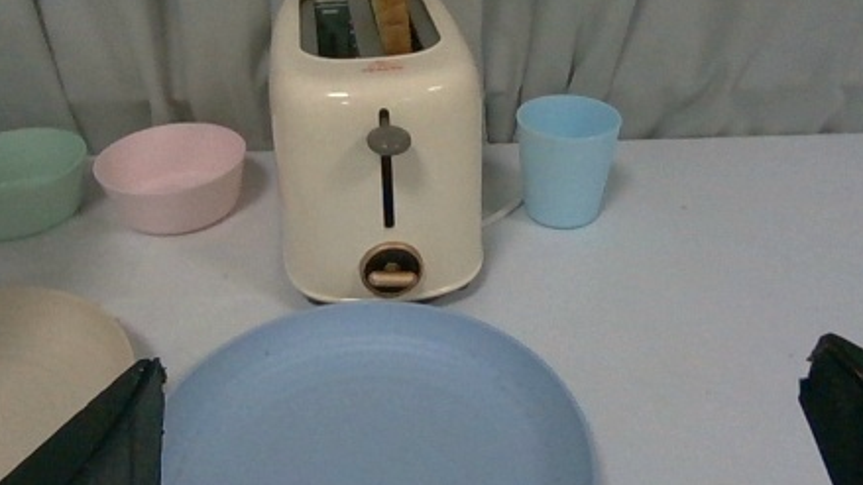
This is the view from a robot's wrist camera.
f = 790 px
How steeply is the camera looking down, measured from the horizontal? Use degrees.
approximately 34°
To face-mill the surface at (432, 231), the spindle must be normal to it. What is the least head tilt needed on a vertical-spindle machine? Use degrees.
approximately 87°
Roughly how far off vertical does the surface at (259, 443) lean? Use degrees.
approximately 87°
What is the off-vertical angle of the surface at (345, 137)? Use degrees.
approximately 5°
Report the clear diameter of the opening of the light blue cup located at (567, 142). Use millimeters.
approximately 74 millimetres
